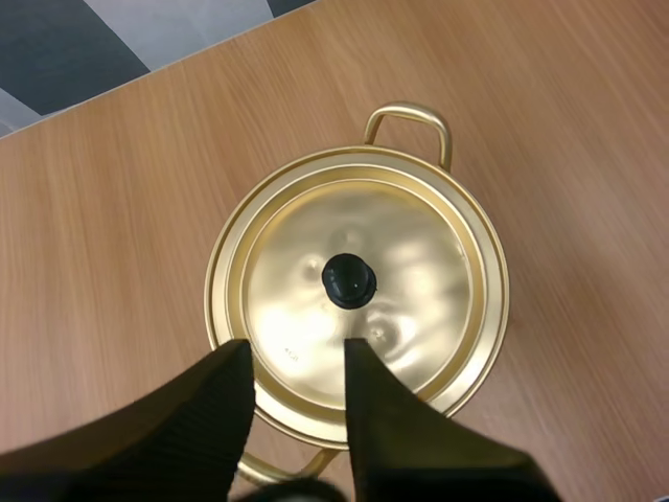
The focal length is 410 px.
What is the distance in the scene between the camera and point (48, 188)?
1.224ft

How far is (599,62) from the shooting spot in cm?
31.3

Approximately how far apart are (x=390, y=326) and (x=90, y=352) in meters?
0.253

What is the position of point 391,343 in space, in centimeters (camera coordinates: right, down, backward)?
(2.6, 5.0, -21.6)

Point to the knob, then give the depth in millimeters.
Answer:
[347, 283], 202 millimeters

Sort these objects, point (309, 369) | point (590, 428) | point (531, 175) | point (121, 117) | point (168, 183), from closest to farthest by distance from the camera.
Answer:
point (309, 369) < point (590, 428) < point (531, 175) < point (168, 183) < point (121, 117)

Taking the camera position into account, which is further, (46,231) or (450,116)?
(46,231)

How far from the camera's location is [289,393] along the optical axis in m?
0.225

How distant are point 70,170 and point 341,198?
0.285 meters

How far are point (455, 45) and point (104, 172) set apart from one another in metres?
0.329

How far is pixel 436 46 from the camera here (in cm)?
34.2

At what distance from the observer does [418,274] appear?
22.3 centimetres

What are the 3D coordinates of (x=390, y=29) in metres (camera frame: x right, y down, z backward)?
(0.043, -0.193, -0.355)

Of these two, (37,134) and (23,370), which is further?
(37,134)

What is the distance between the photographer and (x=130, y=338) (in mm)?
320

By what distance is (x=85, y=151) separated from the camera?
37.7 centimetres

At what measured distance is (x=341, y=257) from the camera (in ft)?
0.672

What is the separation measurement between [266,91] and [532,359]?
30.2 cm
